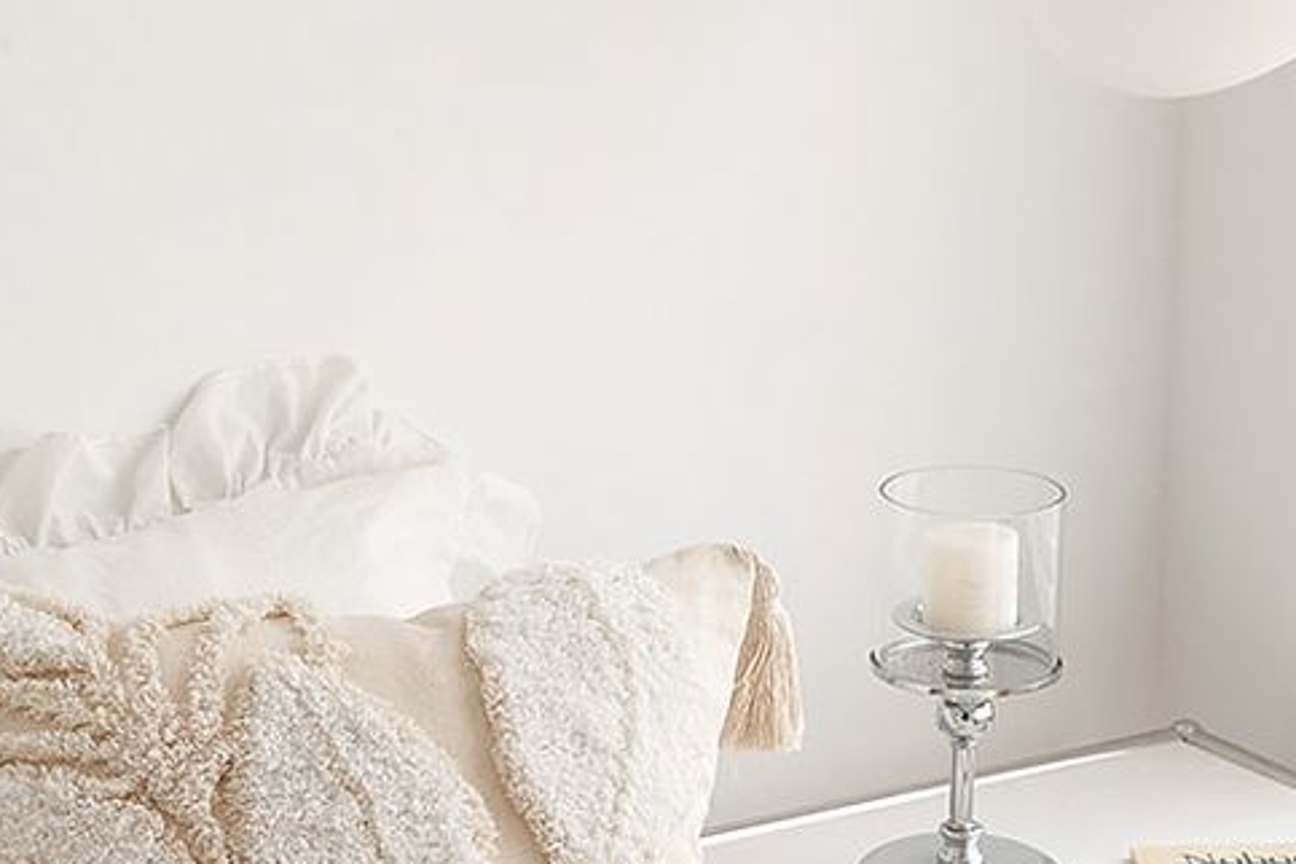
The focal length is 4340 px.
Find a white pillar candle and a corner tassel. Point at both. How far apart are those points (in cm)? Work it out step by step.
White pillar candle: pixel (972, 578), depth ≈ 250.3 cm
Corner tassel: pixel (766, 674), depth ≈ 239.2 cm
Difference across the image ≈ 14.6 cm
Depth difference = 250.3 - 239.2 = 11.1 cm
Total distance = √(difference across the image² + depth difference²) = √(14.6² + 11.1²) = 18.3 cm
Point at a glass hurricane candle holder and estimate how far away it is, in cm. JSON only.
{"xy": [969, 672], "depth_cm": 253.3}
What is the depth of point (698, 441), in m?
2.716
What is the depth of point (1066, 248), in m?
2.795
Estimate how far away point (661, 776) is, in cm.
221.2
